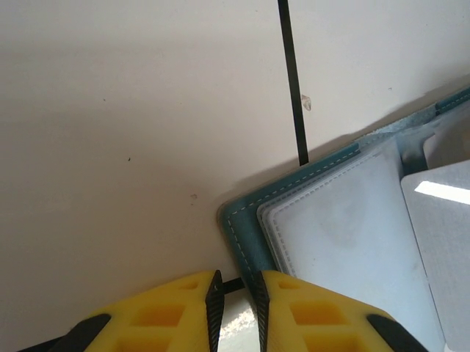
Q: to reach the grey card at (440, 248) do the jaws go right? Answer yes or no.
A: yes
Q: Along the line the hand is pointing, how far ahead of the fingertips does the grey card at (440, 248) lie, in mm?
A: 21 mm forward.
